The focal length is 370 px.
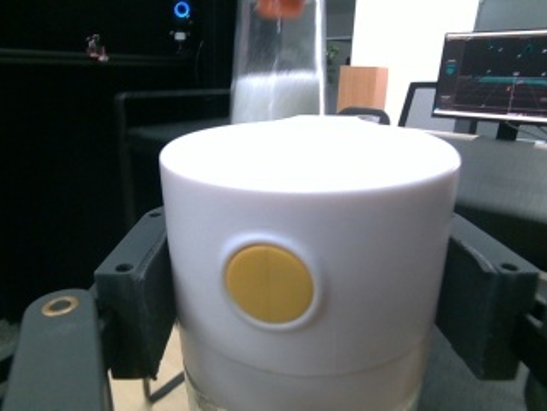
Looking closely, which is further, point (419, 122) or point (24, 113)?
point (419, 122)

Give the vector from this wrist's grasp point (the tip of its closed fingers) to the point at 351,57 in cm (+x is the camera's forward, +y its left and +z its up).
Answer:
(390.4, -82.9, 159.9)

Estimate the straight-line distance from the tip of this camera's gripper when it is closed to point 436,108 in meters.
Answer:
1.760

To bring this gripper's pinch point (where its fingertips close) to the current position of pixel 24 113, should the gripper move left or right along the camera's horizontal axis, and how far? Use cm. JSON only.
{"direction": "left", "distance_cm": 70.7}

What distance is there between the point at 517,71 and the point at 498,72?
6.2 cm

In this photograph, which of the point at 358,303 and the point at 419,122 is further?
the point at 419,122

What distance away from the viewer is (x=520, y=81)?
145.3cm

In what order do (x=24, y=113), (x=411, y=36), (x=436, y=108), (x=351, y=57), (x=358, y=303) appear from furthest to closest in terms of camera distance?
(x=351, y=57) > (x=411, y=36) > (x=436, y=108) > (x=24, y=113) > (x=358, y=303)

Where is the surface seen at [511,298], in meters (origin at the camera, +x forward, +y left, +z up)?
(0.070, -0.044, -0.017)

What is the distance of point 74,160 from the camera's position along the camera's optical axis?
1163 mm

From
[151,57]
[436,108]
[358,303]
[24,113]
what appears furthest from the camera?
[436,108]

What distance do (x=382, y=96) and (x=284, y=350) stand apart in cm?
395.4

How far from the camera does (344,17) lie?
4.162 meters

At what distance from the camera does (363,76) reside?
12.095 ft

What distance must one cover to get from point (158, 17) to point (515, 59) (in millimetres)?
1386

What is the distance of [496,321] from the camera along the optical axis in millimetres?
71

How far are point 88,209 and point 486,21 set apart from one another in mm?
3119

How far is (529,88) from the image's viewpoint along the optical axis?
1443 millimetres

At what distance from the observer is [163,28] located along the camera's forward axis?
1.442 m

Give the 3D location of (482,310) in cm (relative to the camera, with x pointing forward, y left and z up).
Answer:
(7.2, -4.0, -2.0)

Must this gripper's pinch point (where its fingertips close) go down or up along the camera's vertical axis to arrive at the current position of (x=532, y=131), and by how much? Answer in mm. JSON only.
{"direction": "up", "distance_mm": 316}

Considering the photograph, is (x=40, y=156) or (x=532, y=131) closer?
(x=40, y=156)

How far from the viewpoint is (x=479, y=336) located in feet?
0.241

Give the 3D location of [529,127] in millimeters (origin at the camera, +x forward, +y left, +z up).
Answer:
(1557, -1058, 323)

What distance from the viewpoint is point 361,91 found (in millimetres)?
3715

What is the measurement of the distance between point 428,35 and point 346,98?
2.987 ft

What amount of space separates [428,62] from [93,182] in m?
3.160
